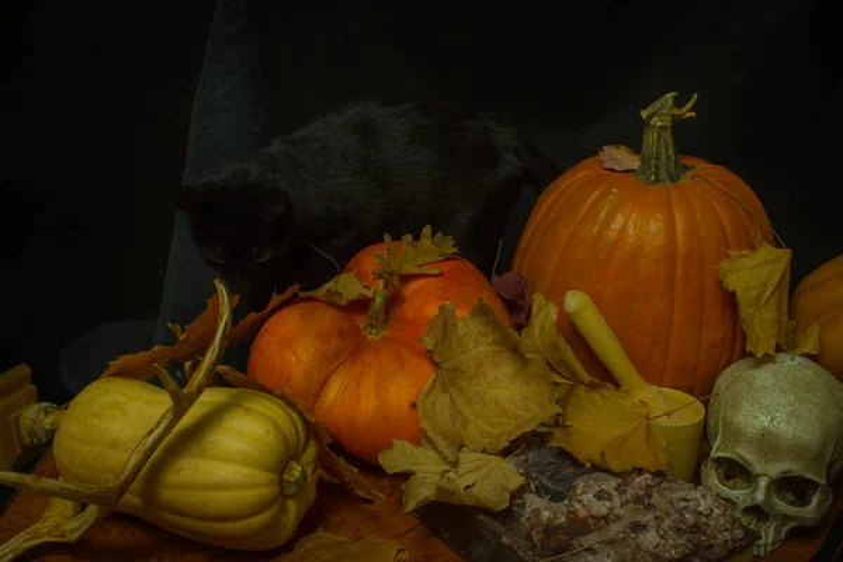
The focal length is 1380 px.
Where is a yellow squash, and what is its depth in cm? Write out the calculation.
Position in the image: (197, 461)
Edge pixels: (59, 427), (315, 492)
Size in the image = sqrt((315 - 59)**2 + (492 - 427)**2) = 264 px
Physical size ~ 21.4 cm
Distance = focal length * physical size / size in the image = 1380 * 21.4 / 264 = 111.9 cm
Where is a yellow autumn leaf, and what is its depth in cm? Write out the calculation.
Position in the image: (481, 384)
Edge pixels: (453, 305), (502, 448)
Size in the image = sqrt((502 - 453)**2 + (448 - 305)**2) = 151 px
Physical size ~ 13.4 cm
Distance = focal length * physical size / size in the image = 1380 * 13.4 / 151 = 122.5 cm
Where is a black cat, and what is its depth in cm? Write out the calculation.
Position in the image: (360, 193)
Edge pixels: (191, 229), (540, 153)
Size in the image = sqrt((540 - 191)**2 + (229 - 153)**2) = 357 px
Physical size ~ 40.5 cm
Distance = focal length * physical size / size in the image = 1380 * 40.5 / 357 = 156.6 cm
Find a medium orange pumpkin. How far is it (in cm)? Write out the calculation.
Position in the image: (648, 255)
Edge pixels: (642, 111), (696, 395)
Size in the image = sqrt((696 - 642)**2 + (395 - 111)**2) = 289 px
Physical size ~ 27.0 cm
Distance = focal length * physical size / size in the image = 1380 * 27.0 / 289 = 128.9 cm
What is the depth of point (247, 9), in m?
1.472
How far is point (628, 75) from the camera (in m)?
1.558
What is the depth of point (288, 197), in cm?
151.0
